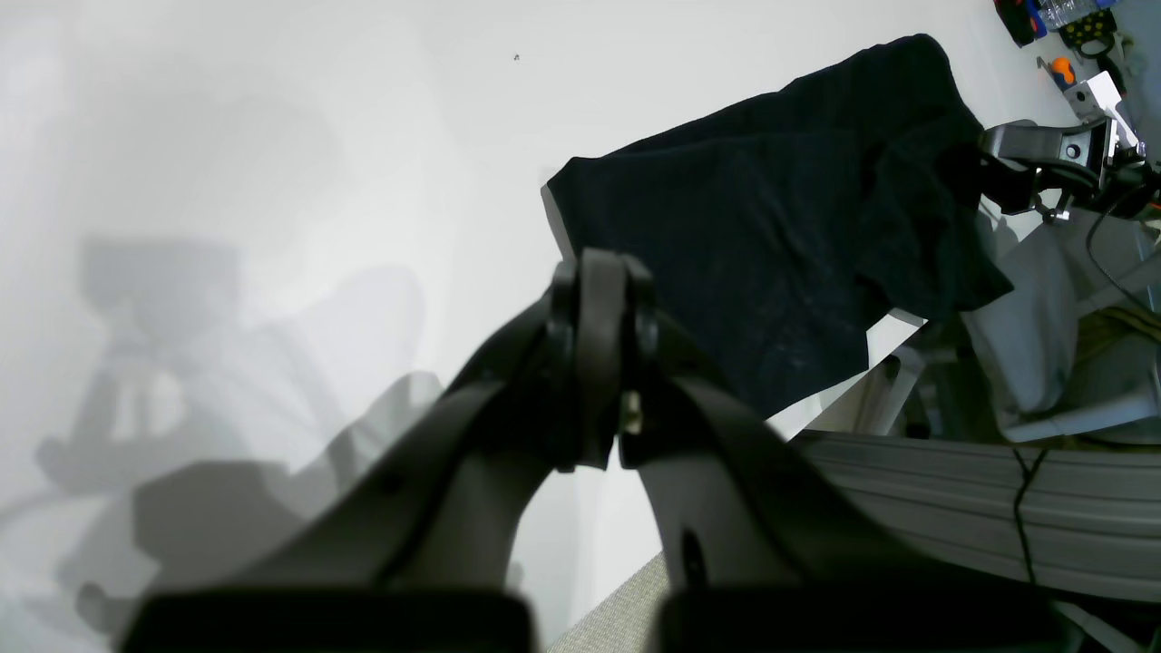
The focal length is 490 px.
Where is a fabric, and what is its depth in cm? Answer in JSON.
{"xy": [787, 207], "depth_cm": 38.8}
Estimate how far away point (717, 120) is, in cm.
36.2
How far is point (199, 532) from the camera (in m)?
0.206
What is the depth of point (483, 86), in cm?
28.0
